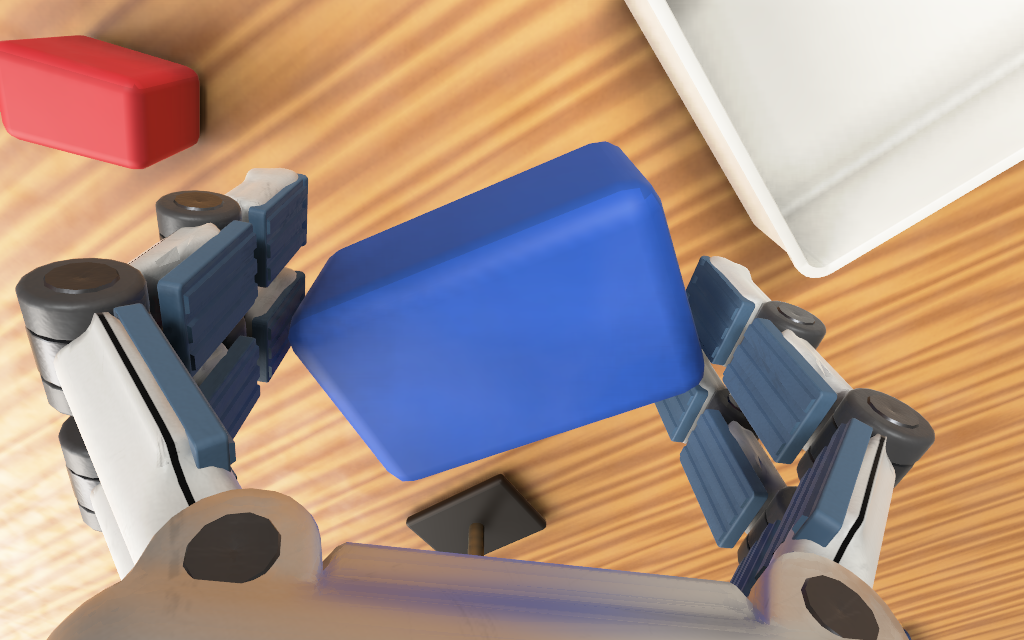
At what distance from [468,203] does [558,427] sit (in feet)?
0.21

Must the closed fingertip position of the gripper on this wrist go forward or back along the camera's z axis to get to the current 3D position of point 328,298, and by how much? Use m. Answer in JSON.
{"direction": "back", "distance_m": 0.023}

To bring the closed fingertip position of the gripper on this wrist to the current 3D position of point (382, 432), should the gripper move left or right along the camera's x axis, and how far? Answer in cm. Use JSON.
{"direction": "left", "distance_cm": 3.0}

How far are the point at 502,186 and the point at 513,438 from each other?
0.224 feet

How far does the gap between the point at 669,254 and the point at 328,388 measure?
3.47 inches

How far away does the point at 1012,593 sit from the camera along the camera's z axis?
0.66m

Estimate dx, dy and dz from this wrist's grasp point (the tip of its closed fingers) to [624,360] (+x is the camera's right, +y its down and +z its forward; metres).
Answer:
(0.032, 0.015, -0.020)

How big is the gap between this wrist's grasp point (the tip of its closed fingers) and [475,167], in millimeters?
241

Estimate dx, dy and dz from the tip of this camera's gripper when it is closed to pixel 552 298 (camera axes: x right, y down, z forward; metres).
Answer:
(0.013, 0.000, -0.030)

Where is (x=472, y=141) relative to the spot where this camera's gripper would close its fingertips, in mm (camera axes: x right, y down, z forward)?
(-23, -116, 208)

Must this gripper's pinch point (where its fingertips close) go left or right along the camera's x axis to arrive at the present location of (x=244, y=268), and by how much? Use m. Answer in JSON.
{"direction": "left", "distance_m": 0.049}

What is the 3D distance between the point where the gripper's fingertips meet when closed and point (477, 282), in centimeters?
3.3

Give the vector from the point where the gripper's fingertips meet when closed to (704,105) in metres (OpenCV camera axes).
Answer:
(0.106, -0.108, 0.129)

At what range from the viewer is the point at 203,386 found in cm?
10.3

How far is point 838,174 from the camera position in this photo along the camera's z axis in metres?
0.37

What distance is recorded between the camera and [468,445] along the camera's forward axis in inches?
5.59

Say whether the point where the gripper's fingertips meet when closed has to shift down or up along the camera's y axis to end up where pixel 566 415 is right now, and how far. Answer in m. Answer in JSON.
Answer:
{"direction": "down", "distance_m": 0.030}

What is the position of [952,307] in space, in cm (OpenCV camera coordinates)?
(36.7, -1.0, 43.8)

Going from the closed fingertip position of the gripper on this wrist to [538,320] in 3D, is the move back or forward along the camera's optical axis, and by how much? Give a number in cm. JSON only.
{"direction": "back", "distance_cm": 2.7}

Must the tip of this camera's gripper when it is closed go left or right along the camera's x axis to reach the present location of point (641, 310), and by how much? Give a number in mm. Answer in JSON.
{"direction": "right", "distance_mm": 34}
